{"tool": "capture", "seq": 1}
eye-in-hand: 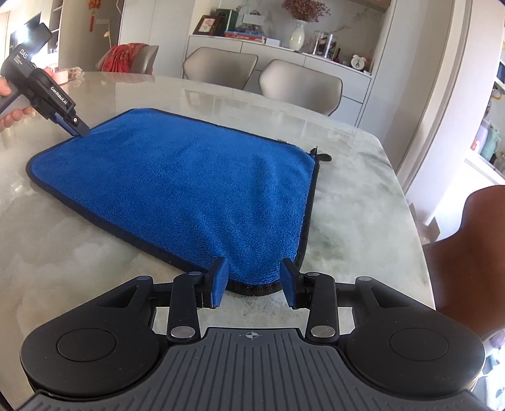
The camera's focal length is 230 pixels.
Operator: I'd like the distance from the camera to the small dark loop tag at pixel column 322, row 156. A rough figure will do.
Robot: 39 cm.
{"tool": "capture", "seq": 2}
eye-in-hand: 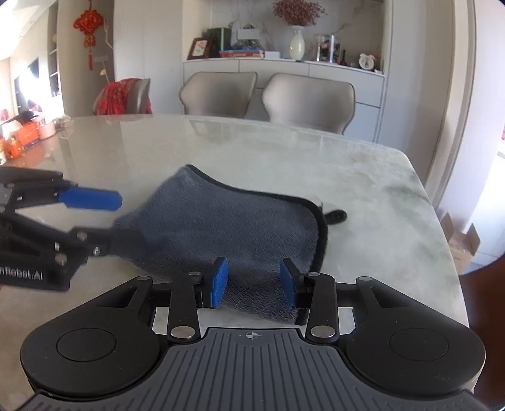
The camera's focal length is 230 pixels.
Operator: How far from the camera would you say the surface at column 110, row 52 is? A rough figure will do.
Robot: 233 cm.
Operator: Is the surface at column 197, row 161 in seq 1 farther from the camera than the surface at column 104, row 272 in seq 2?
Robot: Yes.
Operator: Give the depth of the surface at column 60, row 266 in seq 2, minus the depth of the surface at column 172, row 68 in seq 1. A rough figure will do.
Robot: -137 cm.
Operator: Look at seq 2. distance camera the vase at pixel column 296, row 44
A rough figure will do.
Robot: 116 cm.
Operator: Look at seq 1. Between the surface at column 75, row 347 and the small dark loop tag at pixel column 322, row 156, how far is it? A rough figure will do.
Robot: 40 cm.
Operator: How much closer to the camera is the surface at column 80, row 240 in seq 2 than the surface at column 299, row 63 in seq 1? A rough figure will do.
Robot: 111 cm.
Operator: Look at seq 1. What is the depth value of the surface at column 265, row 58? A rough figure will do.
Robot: 126 cm.
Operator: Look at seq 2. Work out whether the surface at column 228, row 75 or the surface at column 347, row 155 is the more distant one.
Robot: The surface at column 228, row 75.
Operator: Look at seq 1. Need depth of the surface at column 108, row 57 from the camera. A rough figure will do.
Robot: 104 cm.
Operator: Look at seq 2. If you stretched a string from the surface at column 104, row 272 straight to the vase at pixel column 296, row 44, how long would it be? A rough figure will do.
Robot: 148 cm.
